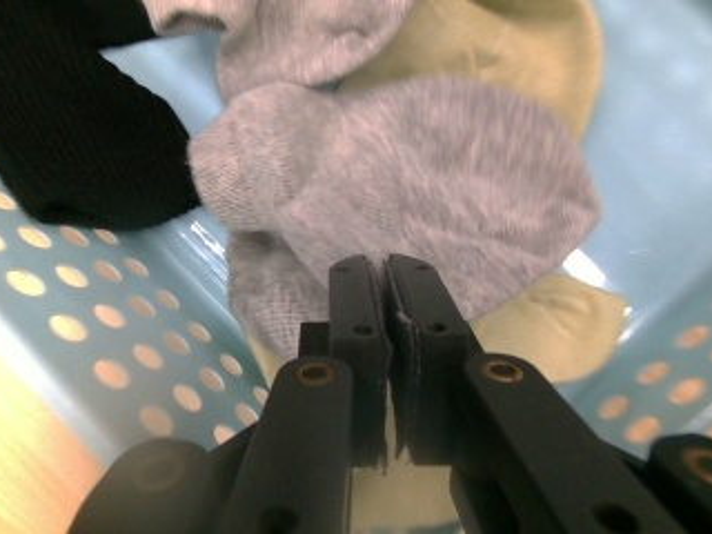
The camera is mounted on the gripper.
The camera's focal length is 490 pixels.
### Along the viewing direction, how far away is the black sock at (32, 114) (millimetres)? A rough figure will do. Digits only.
149

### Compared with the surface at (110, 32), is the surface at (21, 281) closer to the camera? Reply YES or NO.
YES

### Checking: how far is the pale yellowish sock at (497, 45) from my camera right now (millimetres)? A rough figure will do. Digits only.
156

